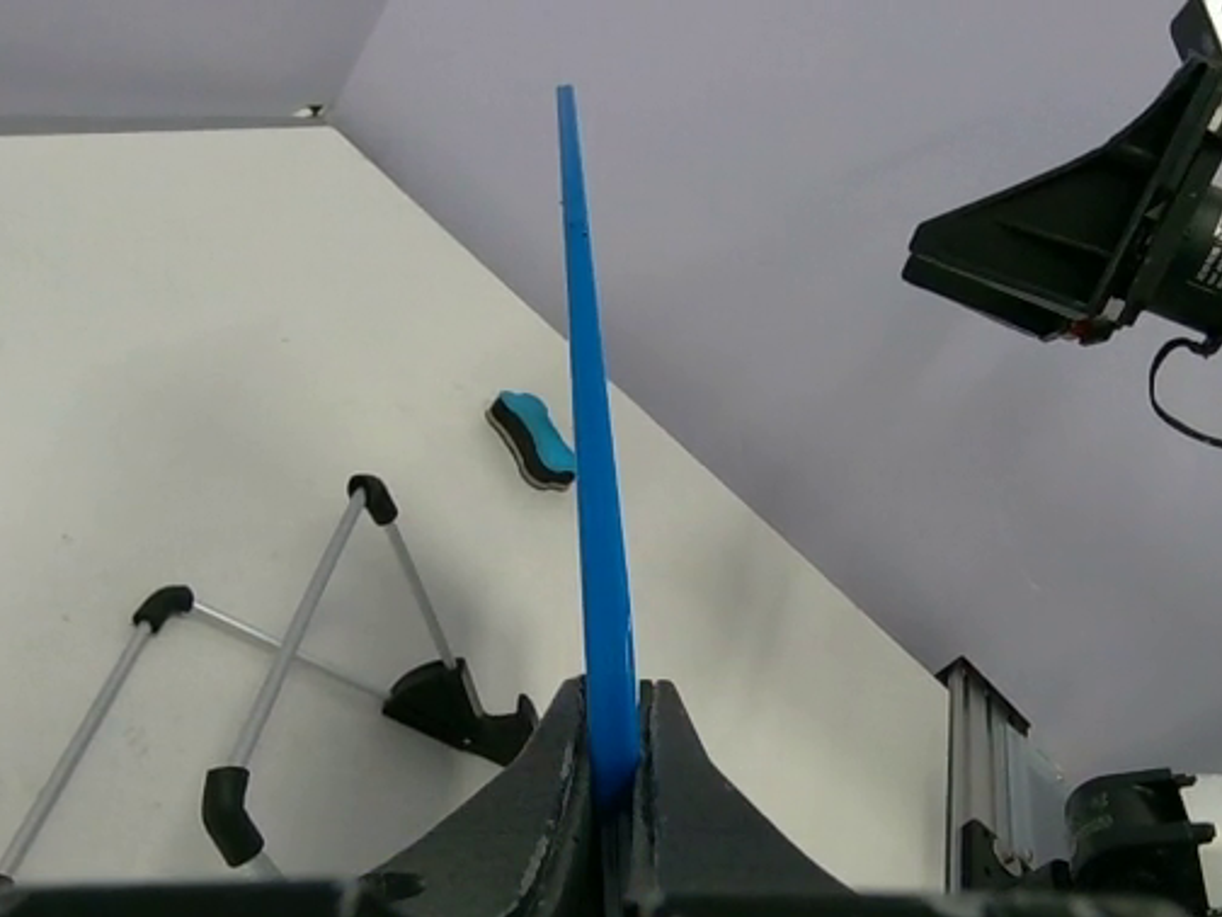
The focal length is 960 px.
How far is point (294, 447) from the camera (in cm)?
49.1
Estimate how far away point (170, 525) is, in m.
0.408
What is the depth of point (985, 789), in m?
0.757
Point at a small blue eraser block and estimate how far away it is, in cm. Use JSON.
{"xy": [520, 418], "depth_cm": 62.0}
